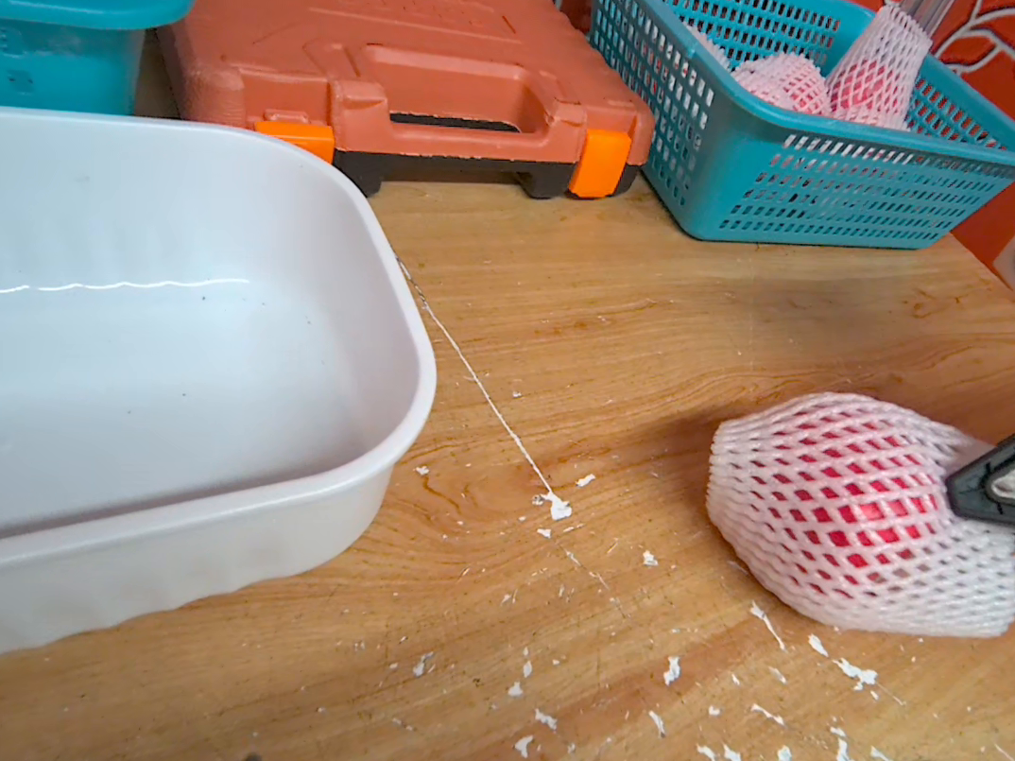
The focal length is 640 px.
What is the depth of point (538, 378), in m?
0.31
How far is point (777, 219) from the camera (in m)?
0.45
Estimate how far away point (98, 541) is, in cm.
14.1
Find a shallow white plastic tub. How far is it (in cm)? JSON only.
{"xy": [55, 370], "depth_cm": 22.7}
